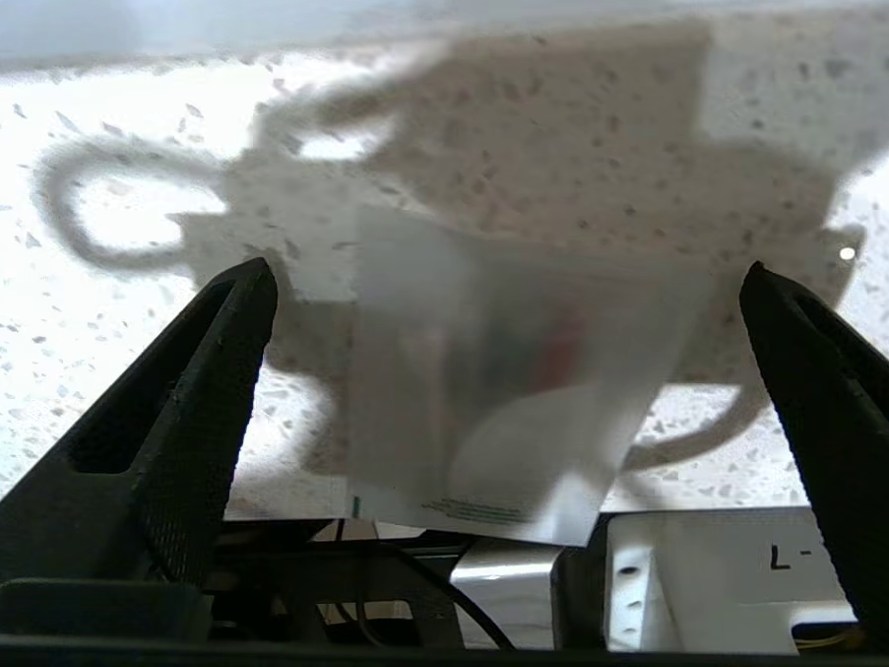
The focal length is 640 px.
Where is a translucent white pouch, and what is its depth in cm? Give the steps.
Pixel: (521, 338)
Opposite edges: (353, 360), (645, 414)
Span in the image = √((645 − 353)² + (414 − 360)²) = 297 px
Physical span ≈ 6.7 cm
Depth = focal length × physical span / span in the image = 640 × 6.7 / 297 = 14.4 cm
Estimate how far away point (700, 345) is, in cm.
13.7
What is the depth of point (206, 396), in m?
0.097
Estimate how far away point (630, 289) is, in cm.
12.7
